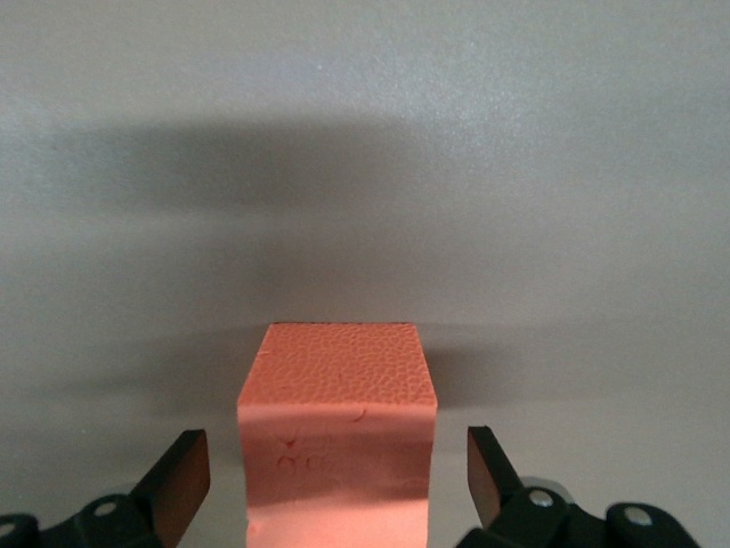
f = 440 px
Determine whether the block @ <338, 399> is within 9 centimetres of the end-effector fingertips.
yes

